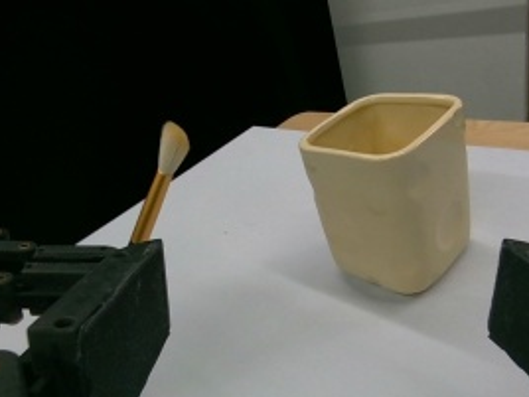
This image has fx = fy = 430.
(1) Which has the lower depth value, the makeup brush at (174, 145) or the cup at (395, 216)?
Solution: Closer: the makeup brush
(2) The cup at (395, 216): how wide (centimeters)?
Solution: 9.3 centimeters, roughly.
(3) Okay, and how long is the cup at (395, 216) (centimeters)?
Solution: It's 13.4 centimeters long.
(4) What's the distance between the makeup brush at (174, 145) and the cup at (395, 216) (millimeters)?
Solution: approx 129 millimeters
